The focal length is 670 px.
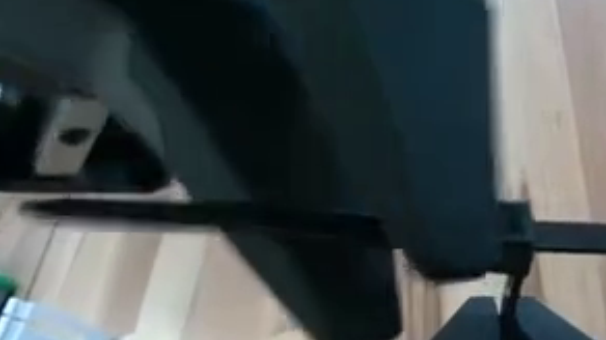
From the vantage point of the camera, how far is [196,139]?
117mm

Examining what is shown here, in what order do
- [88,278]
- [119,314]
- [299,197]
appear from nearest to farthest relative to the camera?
[299,197]
[119,314]
[88,278]

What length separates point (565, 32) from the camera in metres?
0.229

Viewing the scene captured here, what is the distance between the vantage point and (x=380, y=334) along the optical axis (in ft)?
0.336

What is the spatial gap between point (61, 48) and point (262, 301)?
0.525 feet

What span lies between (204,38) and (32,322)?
23.3cm

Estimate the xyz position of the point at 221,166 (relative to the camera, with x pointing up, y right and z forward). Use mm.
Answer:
(0, -13, 114)

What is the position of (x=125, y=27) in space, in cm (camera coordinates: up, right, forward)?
(2.4, -2.9, 12.2)

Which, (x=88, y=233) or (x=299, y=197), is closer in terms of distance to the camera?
(x=299, y=197)

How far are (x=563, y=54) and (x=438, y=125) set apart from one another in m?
0.160

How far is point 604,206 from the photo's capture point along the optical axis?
0.589ft

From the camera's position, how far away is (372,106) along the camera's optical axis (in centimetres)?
8.5

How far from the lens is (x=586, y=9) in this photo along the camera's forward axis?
0.747ft

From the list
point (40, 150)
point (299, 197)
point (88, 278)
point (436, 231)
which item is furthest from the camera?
point (88, 278)

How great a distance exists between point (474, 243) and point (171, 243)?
11.15 inches

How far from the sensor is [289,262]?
0.108 meters

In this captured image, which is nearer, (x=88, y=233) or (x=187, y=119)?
(x=187, y=119)

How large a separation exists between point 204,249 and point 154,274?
0.117ft

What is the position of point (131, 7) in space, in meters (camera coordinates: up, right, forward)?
(0.028, -0.029, 0.126)

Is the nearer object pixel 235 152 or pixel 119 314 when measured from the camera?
pixel 235 152

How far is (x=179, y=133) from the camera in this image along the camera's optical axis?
0.119 m

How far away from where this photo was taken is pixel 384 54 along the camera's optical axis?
0.083 m
